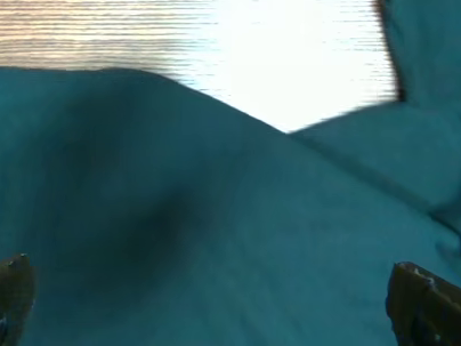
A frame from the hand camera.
Question: The fabric @ (216, 232) sideways from the fingers: how far? Use cm.
Answer: That's 0.3 centimeters right.

Question: Tell me the distance from the camera to the fabric @ (216, 232). Use cm.
Answer: Maybe 29.5 centimeters.

